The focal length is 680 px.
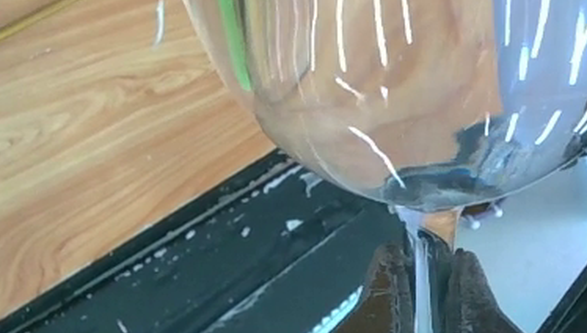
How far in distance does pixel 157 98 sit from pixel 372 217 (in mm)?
210

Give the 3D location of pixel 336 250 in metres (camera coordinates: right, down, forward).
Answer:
(0.036, 0.067, 0.548)

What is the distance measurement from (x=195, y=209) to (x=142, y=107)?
0.244ft

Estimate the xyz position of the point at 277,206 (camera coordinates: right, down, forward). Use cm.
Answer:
(-1.0, 3.0, 51.7)

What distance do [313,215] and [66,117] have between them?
0.195 metres

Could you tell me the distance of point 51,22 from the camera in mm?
420

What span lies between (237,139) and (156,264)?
104 millimetres

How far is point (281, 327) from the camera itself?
51.0 cm

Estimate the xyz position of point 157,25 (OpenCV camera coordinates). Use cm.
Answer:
(-8.4, -9.0, 46.3)

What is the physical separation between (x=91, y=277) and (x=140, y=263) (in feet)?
0.101

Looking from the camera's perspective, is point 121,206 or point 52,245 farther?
point 121,206

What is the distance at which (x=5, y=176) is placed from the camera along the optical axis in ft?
1.314

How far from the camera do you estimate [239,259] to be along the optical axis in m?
0.491

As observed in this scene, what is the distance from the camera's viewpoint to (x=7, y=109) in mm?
403

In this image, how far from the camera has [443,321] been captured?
0.319ft

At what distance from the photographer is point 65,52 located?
424 mm

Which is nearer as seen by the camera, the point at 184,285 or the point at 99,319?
the point at 99,319

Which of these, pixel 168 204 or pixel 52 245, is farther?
pixel 168 204

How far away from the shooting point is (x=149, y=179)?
1.490 feet

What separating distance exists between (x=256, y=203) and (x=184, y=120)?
0.263 ft

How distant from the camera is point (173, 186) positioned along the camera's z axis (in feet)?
1.521
